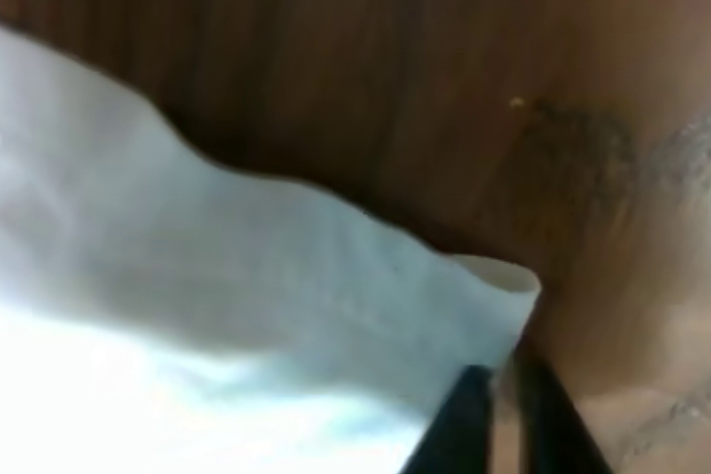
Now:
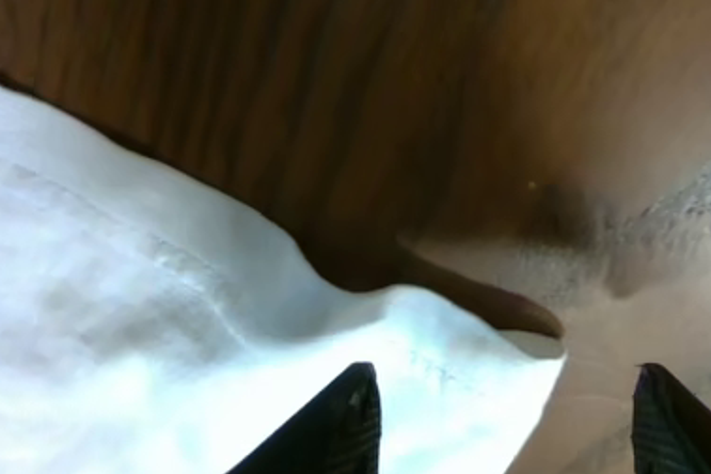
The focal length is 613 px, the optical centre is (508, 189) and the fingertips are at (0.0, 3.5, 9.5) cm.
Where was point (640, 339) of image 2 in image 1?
[668, 307]
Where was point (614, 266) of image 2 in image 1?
[632, 211]
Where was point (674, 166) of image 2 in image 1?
out of view
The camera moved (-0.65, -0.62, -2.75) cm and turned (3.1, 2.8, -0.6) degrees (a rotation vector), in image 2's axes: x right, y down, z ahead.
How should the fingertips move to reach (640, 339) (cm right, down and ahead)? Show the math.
Match in image 1: (668, 307)
Lens distortion: small
With the camera's turn undone = (668, 307) rotated by (-3.1, -2.8, 0.6) degrees = (637, 342)
Shift in x = 637 - 640 = -3 px, too small to triangulate
Estimated depth: about 11.6 cm
Right of the camera = (x - centre x) * depth / focal length = (640 - 508) * 11.6 / 613 = 2.5 cm
Down from the camera = (y - centre y) * depth / focal length = (339 - 189) * 11.6 / 613 = 2.8 cm
From the fingertips = (right, down, depth) - fingertips = (2.5, 2.8, 11.6) - (0.0, 3.5, 9.5) = (2.5, -0.7, 2.1) cm
Between the fingers? no
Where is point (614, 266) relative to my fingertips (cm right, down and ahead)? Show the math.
Match in image 1: (632, 211)
Lens distortion: small
With the camera's turn undone = (632, 211) rotated by (-3.1, -2.8, 0.6) degrees = (601, 245)
Shift in y = 245 - 266 = -21 px
Pixels from centre = 245 - 189 = 56 px
Depth = (focal length * move down - pixels from centre * move ahead) / shift = (613 * (-0.62) - 56 * (-2.75)) / (-21) = (-380.06 - (-154)) / (-21) = -226.06 / (-21) = 10.8 cm
Right of the camera = (x - centre x) * depth / focal length = (614 - 508) * 10.8 / 613 = 1.9 cm
Down from the camera = (y - centre y) * depth / focal length = (266 - 189) * 10.8 / 613 = 1.4 cm
From the fingertips = (right, down, depth) - fingertips = (1.9, 1.4, 10.8) - (0.0, 3.5, 9.5) = (1.9, -2.1, 1.3) cm
Between the fingers? no
